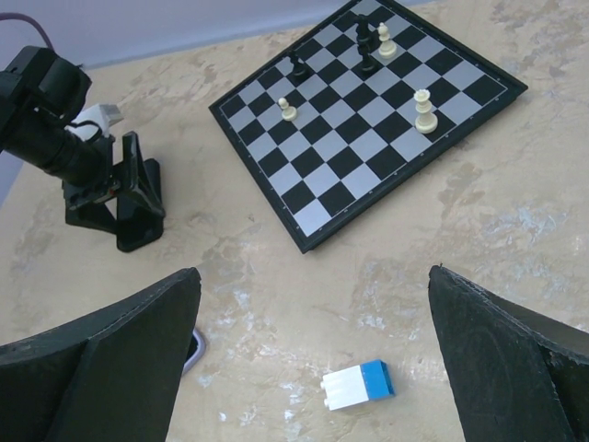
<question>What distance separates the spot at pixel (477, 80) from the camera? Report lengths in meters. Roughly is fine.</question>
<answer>Roughly 0.46 meters from the viewpoint.</answer>
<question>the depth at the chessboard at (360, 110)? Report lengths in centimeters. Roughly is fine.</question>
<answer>The chessboard at (360, 110) sits about 51 centimeters away.</answer>
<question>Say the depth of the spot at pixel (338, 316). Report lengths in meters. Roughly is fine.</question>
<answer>That's 0.43 meters.</answer>
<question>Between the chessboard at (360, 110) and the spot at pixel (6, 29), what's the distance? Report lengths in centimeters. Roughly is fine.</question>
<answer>79 centimeters or so.</answer>
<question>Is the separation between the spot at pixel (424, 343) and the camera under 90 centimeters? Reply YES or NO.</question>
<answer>YES.</answer>
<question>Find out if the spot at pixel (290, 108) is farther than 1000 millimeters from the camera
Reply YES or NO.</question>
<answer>NO.</answer>
